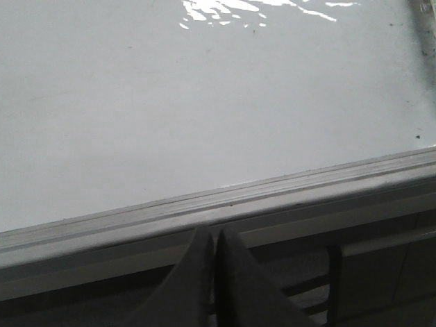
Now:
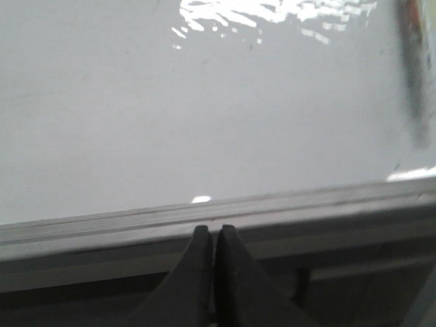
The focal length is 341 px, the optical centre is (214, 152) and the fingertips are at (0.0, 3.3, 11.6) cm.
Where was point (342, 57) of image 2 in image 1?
[350, 33]
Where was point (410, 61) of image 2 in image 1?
[422, 33]
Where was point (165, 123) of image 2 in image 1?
[174, 115]
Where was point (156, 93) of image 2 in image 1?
[162, 85]
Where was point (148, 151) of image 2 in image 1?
[159, 143]
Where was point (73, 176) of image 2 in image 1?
[89, 174]
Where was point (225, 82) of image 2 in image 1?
[232, 69]
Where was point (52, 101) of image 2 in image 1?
[60, 101]
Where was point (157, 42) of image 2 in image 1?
[159, 35]
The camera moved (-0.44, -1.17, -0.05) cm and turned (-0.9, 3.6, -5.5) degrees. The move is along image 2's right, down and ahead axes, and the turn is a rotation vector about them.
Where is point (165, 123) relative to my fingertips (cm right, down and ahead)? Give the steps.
In image 1: (174, 115)
Lens distortion: small
Corrected for the turn = (174, 115) rotated by (0.9, -3.6, 5.5) degrees = (156, 104)
Disparity in y = 104 - 123 = -19 px
Pixels from centre = 104 - 152 = -48 px
Depth = (focal length * move down - pixels from centre * move ahead) / disparity = (341 * (-1.17) - (-48) * (-0.05)) / (-19) = (-398.97 - 2.4) / (-19) = -401.37 / (-19) = 21.1 cm
Right of the camera = (x - centre x) * depth / focal length = (165 - 214) * 21.1 / 341 = -3.0 cm
Down from the camera = (y - centre y) * depth / focal length = (123 - 152) * 21.1 / 341 = -1.8 cm
Offset = (right, down, depth) - fingertips = (-3.0, -1.8, 21.1) - (0.0, 3.3, 11.6) = (-3.0, -5.1, 9.5) cm
Would the fingertips close on that exact spot? no
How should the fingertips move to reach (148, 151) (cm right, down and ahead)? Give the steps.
In image 1: (159, 143)
Lens distortion: small
Corrected for the turn = (159, 143) rotated by (0.9, -3.6, 5.5) degrees = (138, 131)
Disparity in y = 131 - 151 = -20 px
Pixels from centre = 131 - 152 = -21 px
Depth = (focal length * move down - pixels from centre * move ahead) / disparity = (341 * (-1.17) - (-21) * (-0.05)) / (-20) = (-398.97 - 1.05) / (-20) = -400.02 / (-20) = 20.0 cm
Right of the camera = (x - centre x) * depth / focal length = (148 - 214) * 20.0 / 341 = -3.9 cm
Down from the camera = (y - centre y) * depth / focal length = (151 - 152) * 20.0 / 341 = -0.1 cm
Offset = (right, down, depth) - fingertips = (-3.9, -0.1, 20.0) - (0.0, 3.3, 11.6) = (-3.9, -3.4, 8.4) cm
Would the fingertips close on that exact spot? no
